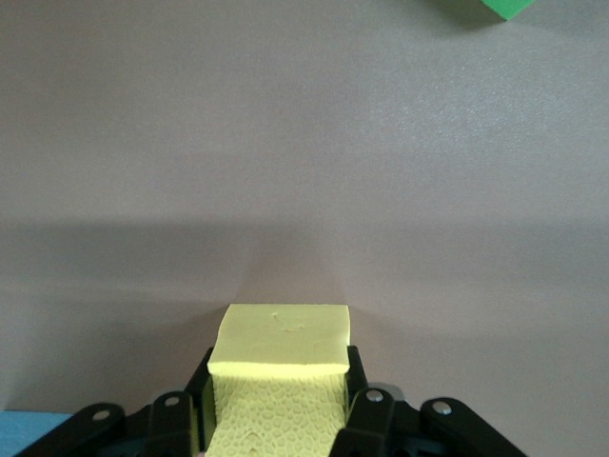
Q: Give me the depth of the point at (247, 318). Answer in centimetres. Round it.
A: 17
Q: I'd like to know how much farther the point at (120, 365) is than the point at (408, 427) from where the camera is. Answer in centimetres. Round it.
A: 9
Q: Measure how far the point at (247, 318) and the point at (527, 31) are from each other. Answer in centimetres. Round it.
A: 18
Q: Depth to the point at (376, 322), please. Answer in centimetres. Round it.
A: 19
